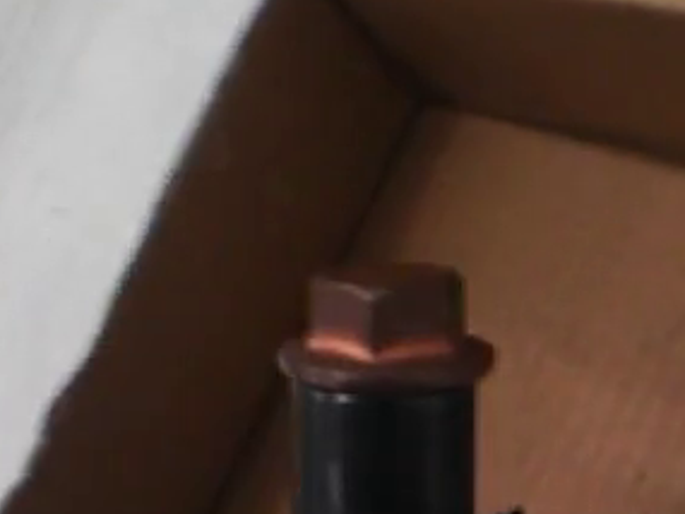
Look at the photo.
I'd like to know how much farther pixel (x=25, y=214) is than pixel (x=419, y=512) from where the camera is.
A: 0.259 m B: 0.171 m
B
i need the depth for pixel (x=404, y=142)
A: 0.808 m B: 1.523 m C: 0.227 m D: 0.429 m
C
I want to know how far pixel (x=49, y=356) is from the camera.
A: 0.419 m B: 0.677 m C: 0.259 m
C
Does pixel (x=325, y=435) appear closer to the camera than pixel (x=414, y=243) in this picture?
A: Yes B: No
A
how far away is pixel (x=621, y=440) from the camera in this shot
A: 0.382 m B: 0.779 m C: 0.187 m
C
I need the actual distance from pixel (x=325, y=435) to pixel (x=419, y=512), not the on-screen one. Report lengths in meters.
0.011 m
